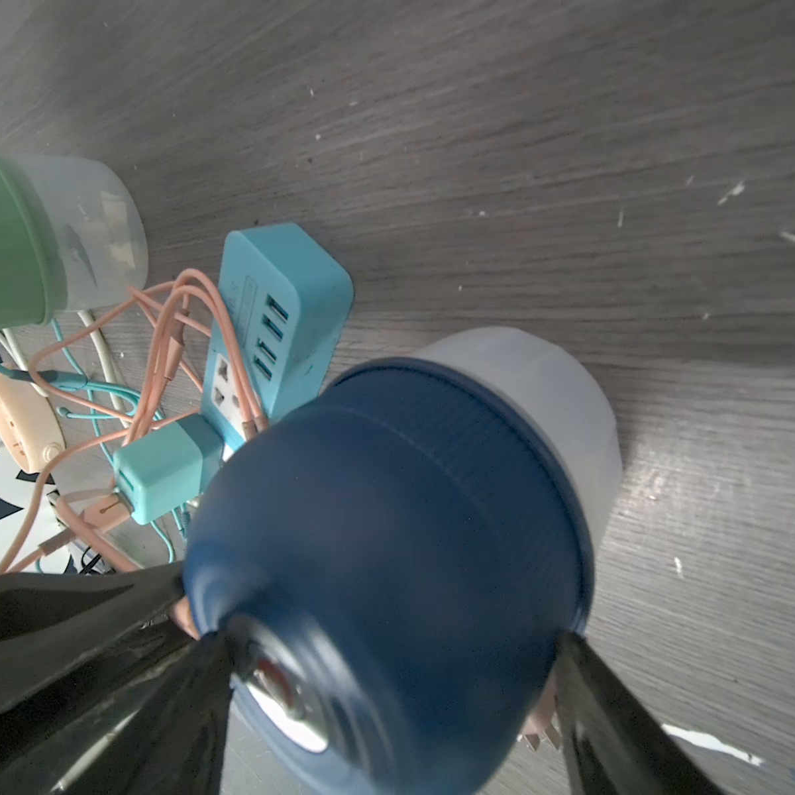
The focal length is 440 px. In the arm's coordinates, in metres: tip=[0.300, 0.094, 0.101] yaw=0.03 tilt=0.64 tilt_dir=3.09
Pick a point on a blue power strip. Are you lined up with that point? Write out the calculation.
Blue power strip: at (284, 285)
Going straight down, the gripper lands at: (416, 654)
Offset right in the image: about -0.108 m
Offset up in the image: about 0.052 m
Image right, in the arm's axes = (cos(yaw), sin(yaw)) = (cos(0.03), sin(0.03)) = (1.000, 0.030)
Image up, in the arm's axes = (-sin(yaw), cos(yaw)) = (-0.030, 1.000)
Move = offset right * image right + offset up * image up = -0.108 * (1.000, 0.030) + 0.052 * (-0.030, 1.000) = (-0.110, 0.049) m
New position = tip + move = (0.300, 0.094) + (-0.110, 0.049) = (0.190, 0.143) m
Length of the move = sqrt((-0.110)^2 + 0.049^2) = 0.120 m
Lined up (within 0.02 m)? 0.120 >= 0.02, so no
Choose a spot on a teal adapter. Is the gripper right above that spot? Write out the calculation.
Teal adapter: at (165, 468)
Going straight down, the gripper lands at: (416, 654)
Offset right in the image: about -0.170 m
Offset up in the image: about -0.032 m (measured parallel to the ground, though from here the point appears above the landing spot)
Image right, in the arm's axes = (cos(yaw), sin(yaw)) = (cos(0.03), sin(0.03)) = (1.000, 0.030)
Image up, in the arm's axes = (-sin(yaw), cos(yaw)) = (-0.030, 1.000)
Move = offset right * image right + offset up * image up = -0.170 * (1.000, 0.030) + (-0.032) * (-0.030, 1.000) = (-0.169, -0.037) m
New position = tip + move = (0.300, 0.094) + (-0.169, -0.037) = (0.131, 0.057) m
Length of the move = sqrt((-0.169)^2 + (-0.037)^2) = 0.173 m
Lined up (within 0.02 m)? 0.173 >= 0.02, so no
